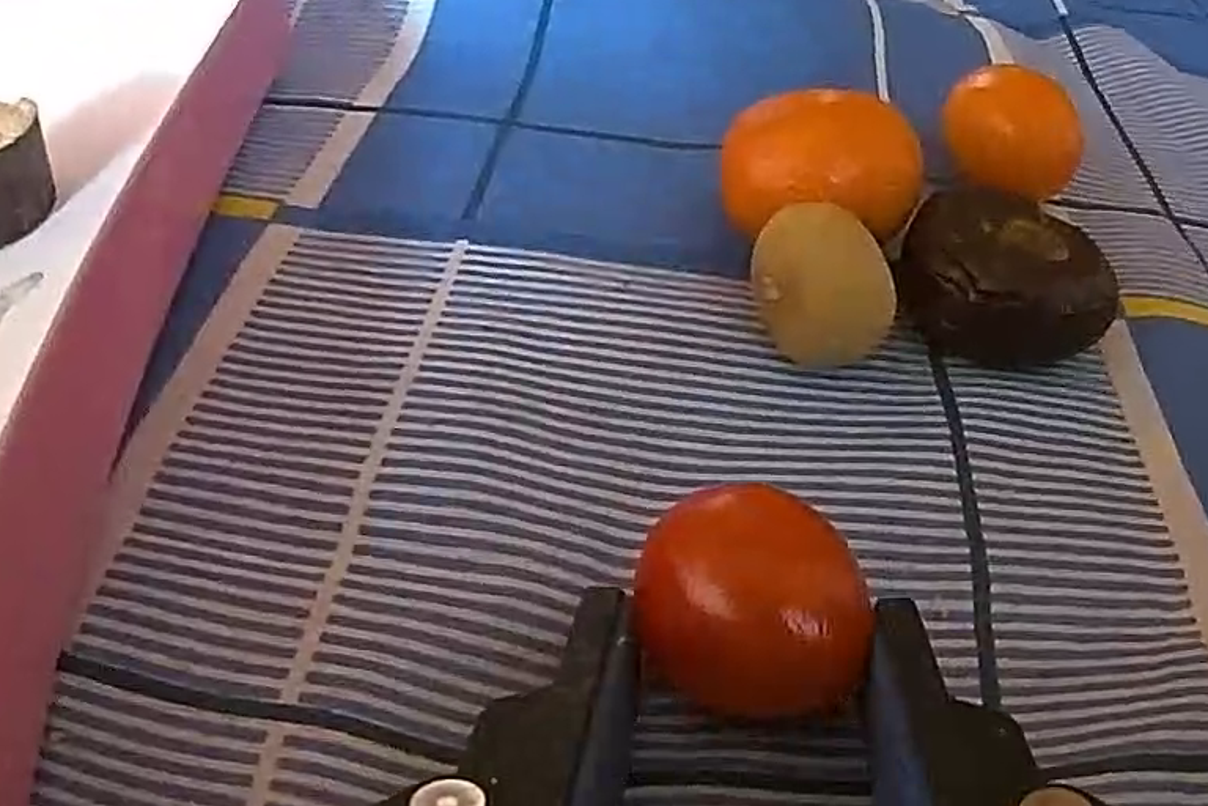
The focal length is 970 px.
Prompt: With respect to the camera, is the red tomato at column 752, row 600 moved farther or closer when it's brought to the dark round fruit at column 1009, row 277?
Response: Farther

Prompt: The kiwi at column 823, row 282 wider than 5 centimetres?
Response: No

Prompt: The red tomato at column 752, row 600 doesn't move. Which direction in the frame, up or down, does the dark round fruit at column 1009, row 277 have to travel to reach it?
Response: Down

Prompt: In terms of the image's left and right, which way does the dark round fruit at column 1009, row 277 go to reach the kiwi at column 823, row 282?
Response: Left

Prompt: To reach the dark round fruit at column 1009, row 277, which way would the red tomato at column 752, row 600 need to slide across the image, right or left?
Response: Right

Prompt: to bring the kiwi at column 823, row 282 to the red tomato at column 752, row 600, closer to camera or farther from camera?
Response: Closer

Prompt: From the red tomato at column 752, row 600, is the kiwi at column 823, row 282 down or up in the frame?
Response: Up

